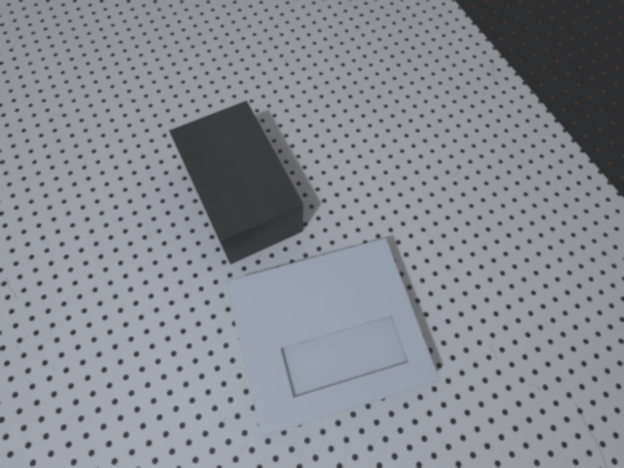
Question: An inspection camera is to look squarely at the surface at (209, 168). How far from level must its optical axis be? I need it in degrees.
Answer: 90

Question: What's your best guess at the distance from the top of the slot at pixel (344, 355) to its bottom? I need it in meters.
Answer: 0.004

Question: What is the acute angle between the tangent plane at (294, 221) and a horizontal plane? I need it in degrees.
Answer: 90

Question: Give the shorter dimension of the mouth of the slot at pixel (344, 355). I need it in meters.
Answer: 0.024

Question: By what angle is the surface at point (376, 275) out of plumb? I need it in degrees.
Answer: 90

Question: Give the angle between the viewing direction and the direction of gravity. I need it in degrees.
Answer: 22

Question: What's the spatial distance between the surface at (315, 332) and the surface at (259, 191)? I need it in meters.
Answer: 0.079

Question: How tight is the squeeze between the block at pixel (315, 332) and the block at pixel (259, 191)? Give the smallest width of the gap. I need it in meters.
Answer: 0.018

